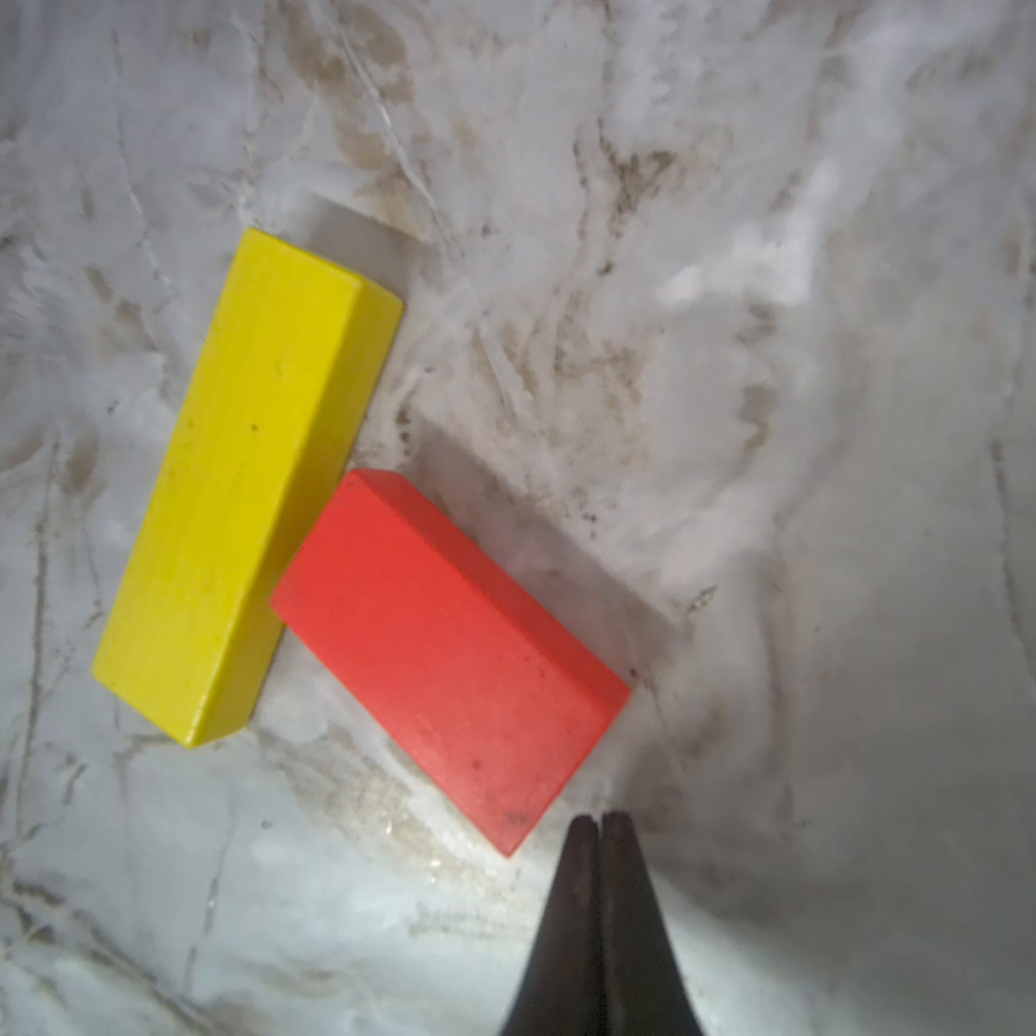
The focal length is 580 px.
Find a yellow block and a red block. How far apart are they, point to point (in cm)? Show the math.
Yellow block: pixel (305, 321), depth ≈ 10.5 cm
Red block: pixel (495, 699), depth ≈ 9.4 cm
Offset in the image plane ≈ 7.0 cm
Depth offset = 10.5 - 9.4 = 1.1 cm
Straight-line distance = √(offset in the image plane² + depth offset²) = √(7.0² + 1.1²) = 7.1 cm
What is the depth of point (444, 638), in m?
0.097
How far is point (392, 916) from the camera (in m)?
0.114
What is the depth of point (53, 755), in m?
0.137
